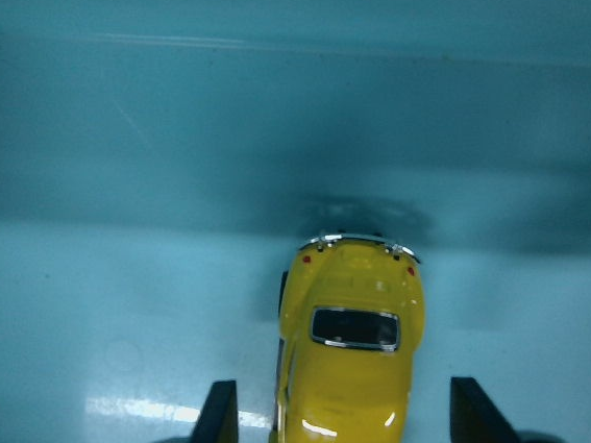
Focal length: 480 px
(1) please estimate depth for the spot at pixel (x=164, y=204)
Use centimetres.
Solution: about 17.0 centimetres
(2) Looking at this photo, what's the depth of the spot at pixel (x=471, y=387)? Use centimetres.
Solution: about 13.1 centimetres
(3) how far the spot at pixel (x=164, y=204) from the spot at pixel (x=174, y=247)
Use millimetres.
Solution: about 16 millimetres
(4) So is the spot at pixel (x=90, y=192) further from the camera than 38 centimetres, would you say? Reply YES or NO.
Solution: NO
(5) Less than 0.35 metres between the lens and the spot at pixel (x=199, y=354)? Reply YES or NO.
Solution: YES
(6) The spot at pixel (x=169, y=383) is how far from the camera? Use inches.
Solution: about 7.3 inches
